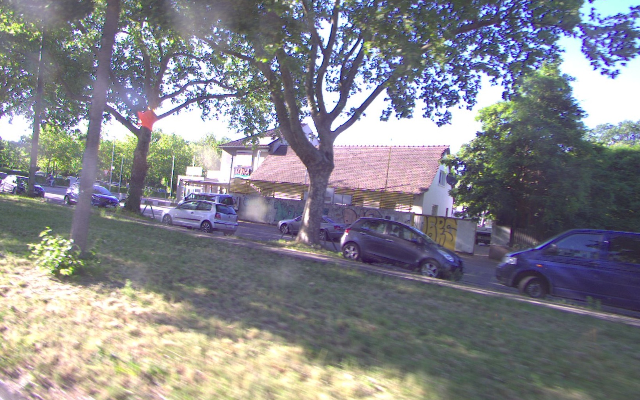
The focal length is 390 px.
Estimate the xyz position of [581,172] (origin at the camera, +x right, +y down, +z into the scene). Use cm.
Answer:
(1140, -113, 1760)

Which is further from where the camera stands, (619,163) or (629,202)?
(619,163)

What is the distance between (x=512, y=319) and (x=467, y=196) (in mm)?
16524

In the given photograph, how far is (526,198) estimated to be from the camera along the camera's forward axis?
18.3 m

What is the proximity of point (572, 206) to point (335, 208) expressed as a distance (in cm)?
1371

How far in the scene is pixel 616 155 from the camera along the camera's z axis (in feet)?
72.8

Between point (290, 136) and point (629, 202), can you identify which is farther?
point (629, 202)

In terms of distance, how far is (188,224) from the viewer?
1685 cm

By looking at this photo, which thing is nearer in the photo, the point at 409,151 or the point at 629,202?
the point at 629,202

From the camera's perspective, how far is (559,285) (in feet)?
30.9

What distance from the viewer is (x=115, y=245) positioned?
8.50 m

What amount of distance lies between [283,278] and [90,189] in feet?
11.5

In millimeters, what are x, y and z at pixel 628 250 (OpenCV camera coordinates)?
(6782, 1075, 8864)

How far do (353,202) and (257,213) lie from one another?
830 cm

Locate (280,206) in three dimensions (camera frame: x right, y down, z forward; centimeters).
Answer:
(-304, 48, 2920)

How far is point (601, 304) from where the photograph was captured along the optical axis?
863 cm

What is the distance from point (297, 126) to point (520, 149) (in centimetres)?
1285

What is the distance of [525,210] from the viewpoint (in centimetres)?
1992

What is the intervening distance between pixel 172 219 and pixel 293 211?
12132 mm

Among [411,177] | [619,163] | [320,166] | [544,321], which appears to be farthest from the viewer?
[411,177]

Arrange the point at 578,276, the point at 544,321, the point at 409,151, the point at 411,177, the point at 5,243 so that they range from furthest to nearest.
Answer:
1. the point at 409,151
2. the point at 411,177
3. the point at 578,276
4. the point at 5,243
5. the point at 544,321

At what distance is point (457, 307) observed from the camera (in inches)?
245

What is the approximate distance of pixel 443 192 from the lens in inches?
1128
